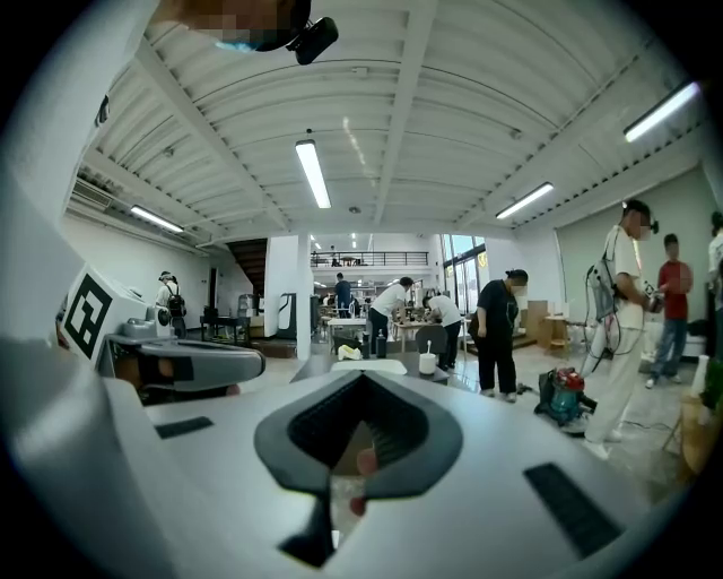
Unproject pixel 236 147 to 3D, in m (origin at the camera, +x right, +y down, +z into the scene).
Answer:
(-1.371, -1.527, 1.289)

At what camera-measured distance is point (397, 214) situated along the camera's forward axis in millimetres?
3155

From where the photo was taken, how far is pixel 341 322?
299.0 cm

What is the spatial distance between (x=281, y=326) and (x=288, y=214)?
237.0cm

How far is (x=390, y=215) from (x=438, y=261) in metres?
2.34

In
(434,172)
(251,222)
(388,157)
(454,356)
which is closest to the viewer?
(388,157)

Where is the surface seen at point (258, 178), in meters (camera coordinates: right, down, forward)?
(-1.402, -1.471, 1.854)

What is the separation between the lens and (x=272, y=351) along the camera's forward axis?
3097 millimetres

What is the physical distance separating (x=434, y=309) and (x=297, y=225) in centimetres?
303.8

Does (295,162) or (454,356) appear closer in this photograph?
(295,162)

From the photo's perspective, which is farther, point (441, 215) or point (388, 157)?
point (441, 215)

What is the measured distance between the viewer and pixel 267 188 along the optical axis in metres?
2.10

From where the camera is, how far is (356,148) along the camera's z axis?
159.2 cm

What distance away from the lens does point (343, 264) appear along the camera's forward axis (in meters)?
4.44

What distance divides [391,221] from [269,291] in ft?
9.79

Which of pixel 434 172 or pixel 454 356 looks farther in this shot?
pixel 454 356

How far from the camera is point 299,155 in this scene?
1336 millimetres

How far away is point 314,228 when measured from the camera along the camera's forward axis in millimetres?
3307

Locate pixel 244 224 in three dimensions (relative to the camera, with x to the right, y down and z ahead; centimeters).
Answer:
(-256.2, -137.0, 316.0)

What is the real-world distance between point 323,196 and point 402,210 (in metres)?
1.61

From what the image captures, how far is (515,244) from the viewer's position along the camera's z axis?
327.6 centimetres

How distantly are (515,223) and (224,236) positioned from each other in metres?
6.78

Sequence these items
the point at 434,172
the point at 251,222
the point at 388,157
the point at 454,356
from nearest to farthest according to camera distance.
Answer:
the point at 388,157 < the point at 434,172 < the point at 454,356 < the point at 251,222
